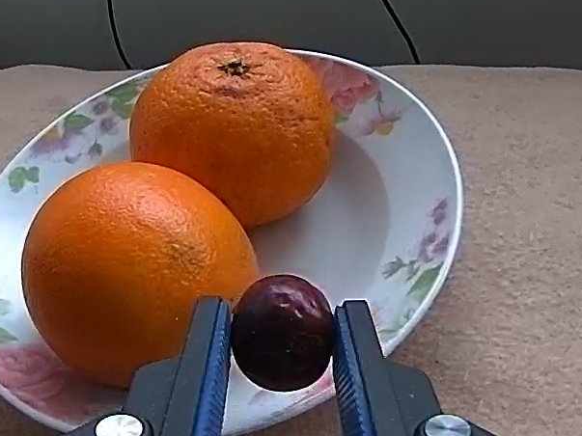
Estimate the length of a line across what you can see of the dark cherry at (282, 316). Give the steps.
Actual span: about 2.4 cm
Edge pixels: (282, 275), (282, 391)
Apparent span = 391 - 275 = 116 px
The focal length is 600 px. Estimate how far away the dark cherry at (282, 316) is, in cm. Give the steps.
Depth = focal length * actual span / apparent span = 600 * 2.4 / 116 = 12.4 cm
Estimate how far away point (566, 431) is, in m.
0.143
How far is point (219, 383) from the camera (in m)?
0.096
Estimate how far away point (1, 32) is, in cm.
56.0
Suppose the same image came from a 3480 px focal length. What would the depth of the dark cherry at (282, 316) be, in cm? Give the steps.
Depth = focal length * actual span / apparent span = 3480 * 2.4 / 116 = 72.0 cm
